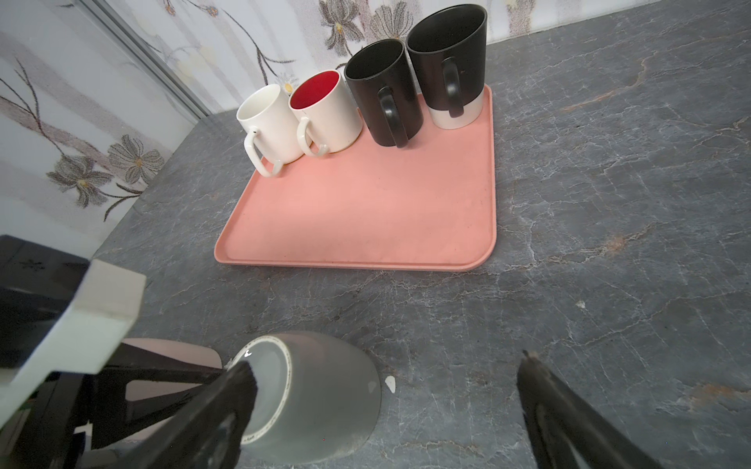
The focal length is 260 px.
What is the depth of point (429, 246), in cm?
27.6
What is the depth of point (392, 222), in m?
0.308
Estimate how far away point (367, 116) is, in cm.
35.1
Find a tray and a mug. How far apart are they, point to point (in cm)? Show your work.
Tray: pixel (371, 206), depth ≈ 33.3 cm
Mug: pixel (450, 23), depth ≈ 31.3 cm
Difference across the image ≈ 22.1 cm
Depth difference = 33.3 - 31.3 = 2.0 cm
Straight-line distance = √(difference across the image² + depth difference²) = √(22.1² + 2.0²) = 22.2 cm
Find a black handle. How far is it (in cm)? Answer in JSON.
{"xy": [389, 110], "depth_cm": 29.8}
